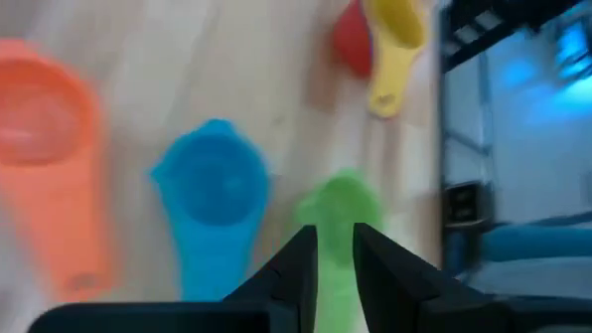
Input: A guess about which side of the orange cup at column 42, row 113 the light blue cup at column 210, row 175 is on turned out correct. Which side was guessed, right or left?
Output: right
Input: In standard image coordinates, where y grows downward, which of the light blue cup at column 210, row 175 or the orange cup at column 42, row 113 has the larger y value?
Output: the light blue cup
Input: Would a gripper nudging the orange cup at column 42, row 113 straight to the image's closest side edge push it right or left?
Output: left
